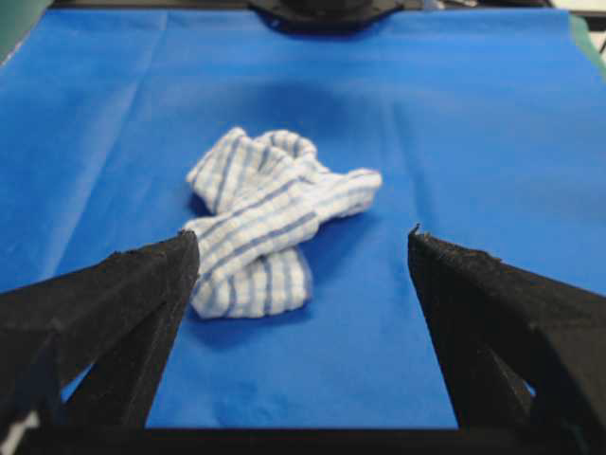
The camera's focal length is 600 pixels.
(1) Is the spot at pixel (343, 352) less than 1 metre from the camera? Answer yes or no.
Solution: yes
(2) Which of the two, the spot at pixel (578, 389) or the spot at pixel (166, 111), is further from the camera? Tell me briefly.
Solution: Farther: the spot at pixel (166, 111)
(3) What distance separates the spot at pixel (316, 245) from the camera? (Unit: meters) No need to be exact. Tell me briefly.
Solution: 0.47 metres, roughly.
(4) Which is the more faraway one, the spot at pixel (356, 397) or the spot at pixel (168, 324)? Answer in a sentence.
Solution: My answer is the spot at pixel (356, 397).
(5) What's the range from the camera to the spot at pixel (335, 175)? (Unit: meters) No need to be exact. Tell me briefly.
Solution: Somewhere near 0.49 metres.
